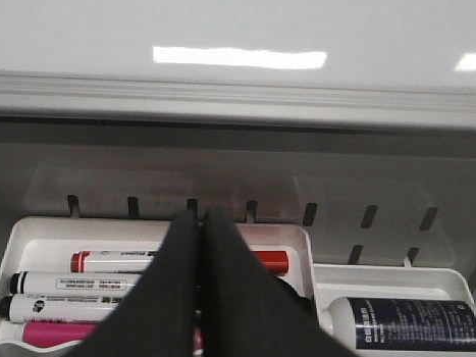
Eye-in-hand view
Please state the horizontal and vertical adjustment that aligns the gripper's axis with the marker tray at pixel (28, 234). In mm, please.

119 millimetres to the left, 129 millimetres down

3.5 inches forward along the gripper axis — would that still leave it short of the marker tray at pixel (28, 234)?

yes

